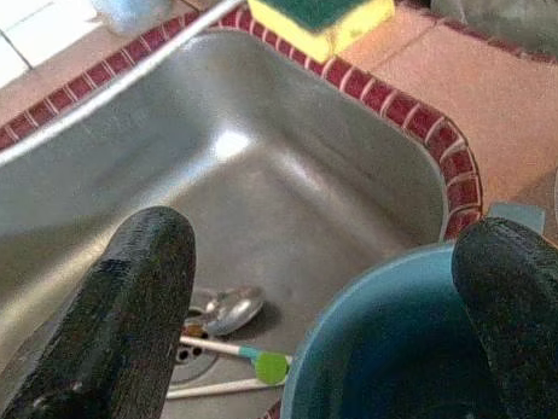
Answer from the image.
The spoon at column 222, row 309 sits 42 cm from the camera.
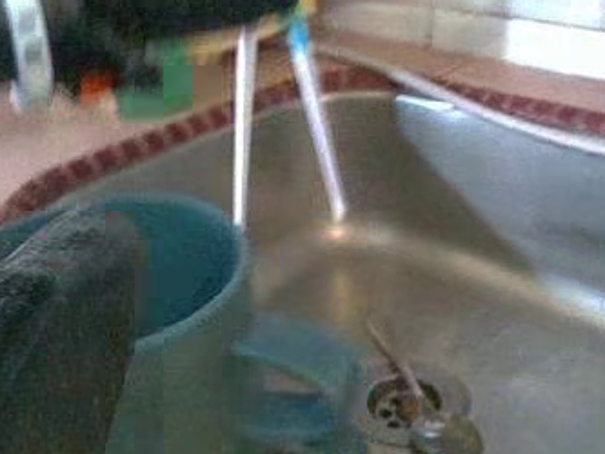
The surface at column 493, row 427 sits 46 cm from the camera.
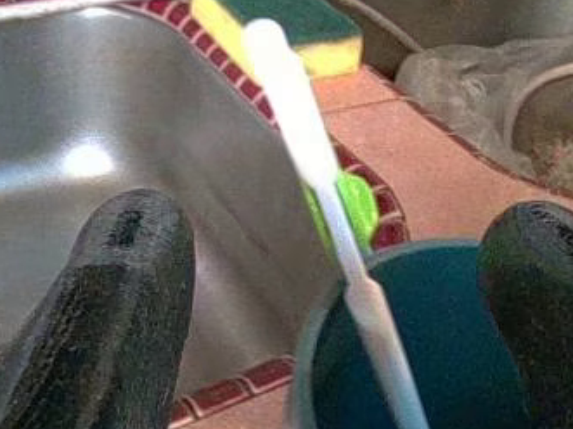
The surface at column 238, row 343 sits 43 cm from the camera.
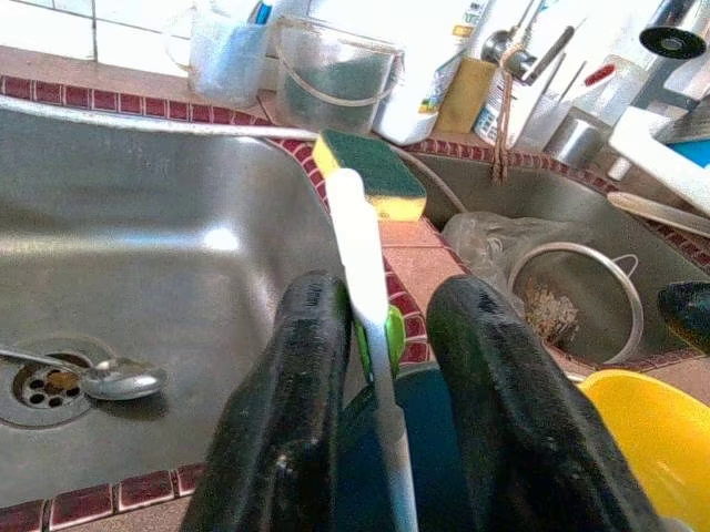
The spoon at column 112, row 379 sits 34 cm from the camera.
